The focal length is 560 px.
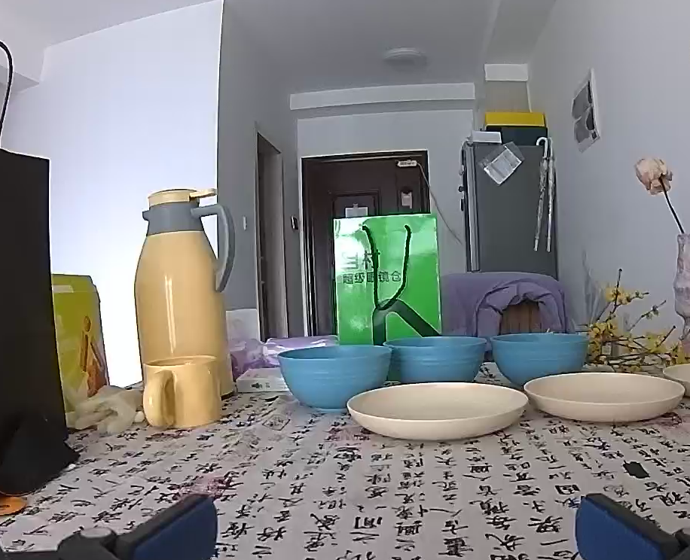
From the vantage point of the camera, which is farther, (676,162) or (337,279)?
(676,162)

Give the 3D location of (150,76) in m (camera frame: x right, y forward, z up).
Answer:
(-1.207, 3.183, 1.280)

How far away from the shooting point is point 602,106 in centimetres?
232.8

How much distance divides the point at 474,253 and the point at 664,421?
301.2 centimetres

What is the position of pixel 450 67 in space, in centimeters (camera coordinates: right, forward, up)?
(82.2, 436.3, 177.5)

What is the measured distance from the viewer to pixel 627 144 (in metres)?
2.06

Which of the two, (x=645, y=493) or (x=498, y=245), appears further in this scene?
(x=498, y=245)

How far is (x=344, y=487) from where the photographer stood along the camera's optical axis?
41.4 cm

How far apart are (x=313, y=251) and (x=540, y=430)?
15.951 ft

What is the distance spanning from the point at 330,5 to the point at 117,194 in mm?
1757

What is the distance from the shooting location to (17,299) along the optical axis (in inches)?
20.38

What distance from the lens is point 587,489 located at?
0.36 m

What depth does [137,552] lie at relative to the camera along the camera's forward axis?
0.10 metres

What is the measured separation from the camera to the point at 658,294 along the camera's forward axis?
71.52 inches

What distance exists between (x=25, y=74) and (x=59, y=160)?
0.70m

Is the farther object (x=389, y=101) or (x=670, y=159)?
(x=389, y=101)

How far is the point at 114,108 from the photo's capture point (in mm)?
3210

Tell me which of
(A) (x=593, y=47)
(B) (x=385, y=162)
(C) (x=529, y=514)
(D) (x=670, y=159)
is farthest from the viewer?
(B) (x=385, y=162)

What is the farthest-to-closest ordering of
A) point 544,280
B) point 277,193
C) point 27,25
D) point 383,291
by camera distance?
1. point 277,193
2. point 27,25
3. point 544,280
4. point 383,291

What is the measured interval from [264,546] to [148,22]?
3634 millimetres

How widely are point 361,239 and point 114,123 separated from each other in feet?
9.43

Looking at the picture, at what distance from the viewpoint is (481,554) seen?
285mm

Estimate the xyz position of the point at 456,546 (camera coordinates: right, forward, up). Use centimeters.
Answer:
(6.4, 29.9, -15.5)
